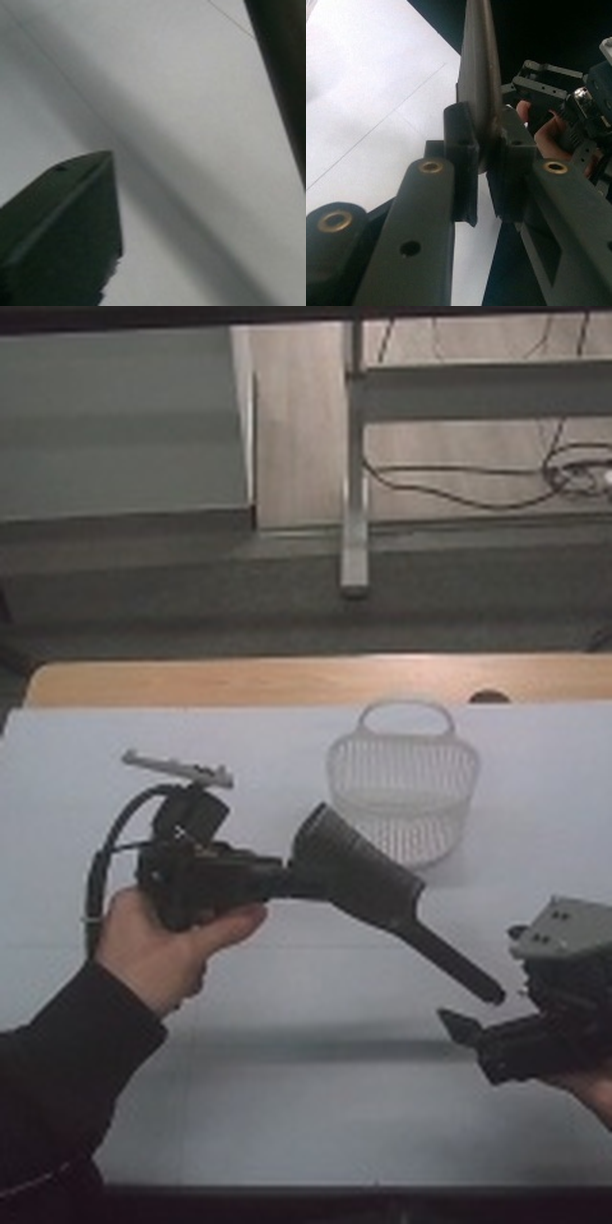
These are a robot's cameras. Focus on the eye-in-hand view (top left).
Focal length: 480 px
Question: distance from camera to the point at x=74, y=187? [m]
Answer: 0.088 meters

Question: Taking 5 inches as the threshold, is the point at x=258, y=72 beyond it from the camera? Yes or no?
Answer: Yes

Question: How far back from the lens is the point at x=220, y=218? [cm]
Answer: 21.1 centimeters

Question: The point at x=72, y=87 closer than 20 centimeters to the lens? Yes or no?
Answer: No

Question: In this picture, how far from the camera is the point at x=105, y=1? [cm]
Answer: 29.9 centimeters

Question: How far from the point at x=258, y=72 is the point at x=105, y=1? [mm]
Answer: 106 millimeters

